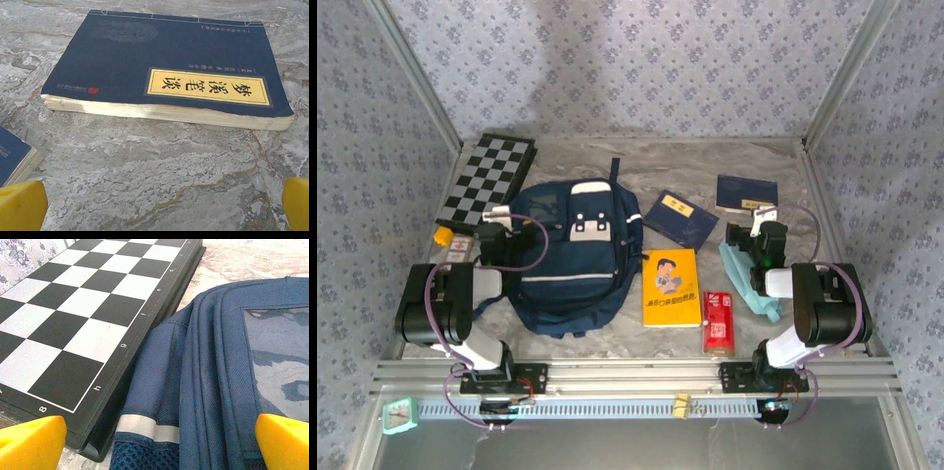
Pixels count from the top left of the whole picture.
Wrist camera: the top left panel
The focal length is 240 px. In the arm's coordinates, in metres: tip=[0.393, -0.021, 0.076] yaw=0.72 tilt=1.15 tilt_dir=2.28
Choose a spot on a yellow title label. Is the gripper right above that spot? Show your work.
Yellow title label: at (168, 73)
Spot straight below the gripper: (163, 227)
Offset right in the picture ~ 0.005 m
Offset up in the picture ~ 0.111 m
Picture right, in the arm's axes = (cos(yaw), sin(yaw)) = (cos(0.72), sin(0.72)) = (0.752, 0.659)
Picture up, in the arm's axes = (-sin(yaw), cos(yaw)) = (-0.659, 0.752)
Move = offset right * picture right + offset up * picture up = 0.005 * (0.752, 0.659) + 0.111 * (-0.659, 0.752) = (-0.069, 0.087) m
Goal = tip + move = (0.393, -0.021) + (-0.069, 0.087) = (0.324, 0.066) m
Distance to move = sqrt((-0.069)**2 + 0.087**2) = 0.111 m
Lined up (within 0.02 m)? 0.111 >= 0.02, so no
